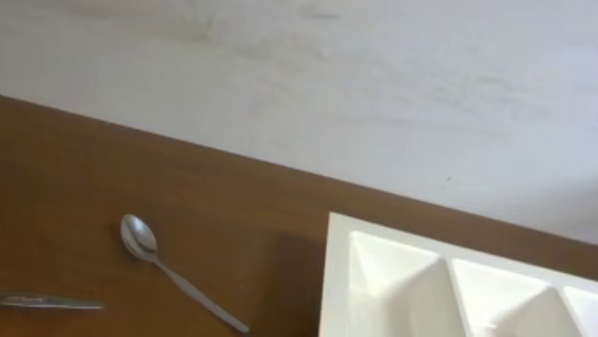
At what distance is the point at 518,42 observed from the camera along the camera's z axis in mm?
553

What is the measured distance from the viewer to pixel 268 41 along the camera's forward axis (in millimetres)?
580

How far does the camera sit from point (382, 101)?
0.589 meters

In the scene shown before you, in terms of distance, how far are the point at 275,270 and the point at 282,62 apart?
0.243 meters

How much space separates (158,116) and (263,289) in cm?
29.7

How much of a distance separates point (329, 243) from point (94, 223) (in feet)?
0.642

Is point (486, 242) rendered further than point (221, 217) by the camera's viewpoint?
Yes

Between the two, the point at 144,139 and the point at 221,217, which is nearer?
the point at 221,217

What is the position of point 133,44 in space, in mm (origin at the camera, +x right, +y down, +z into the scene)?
(-186, -139, 600)

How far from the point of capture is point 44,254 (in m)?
0.382

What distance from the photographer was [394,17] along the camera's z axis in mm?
557

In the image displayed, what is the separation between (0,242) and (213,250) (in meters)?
0.167

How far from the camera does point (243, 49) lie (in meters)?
0.586

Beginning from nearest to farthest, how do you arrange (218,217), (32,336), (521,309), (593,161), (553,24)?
(32,336)
(521,309)
(218,217)
(553,24)
(593,161)

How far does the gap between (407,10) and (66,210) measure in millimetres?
370

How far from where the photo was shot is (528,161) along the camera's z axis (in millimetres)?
593

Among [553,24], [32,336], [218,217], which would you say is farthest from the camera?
[553,24]

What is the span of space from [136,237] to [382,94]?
0.979 ft

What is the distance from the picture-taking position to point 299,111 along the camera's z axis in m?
0.603

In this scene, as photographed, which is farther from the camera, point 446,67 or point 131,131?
point 131,131

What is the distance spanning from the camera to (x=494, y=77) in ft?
1.859

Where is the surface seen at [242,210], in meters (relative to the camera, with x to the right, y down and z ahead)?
(-0.056, 0.040, 0.517)

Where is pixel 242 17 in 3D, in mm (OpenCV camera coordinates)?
(-61, -156, 575)
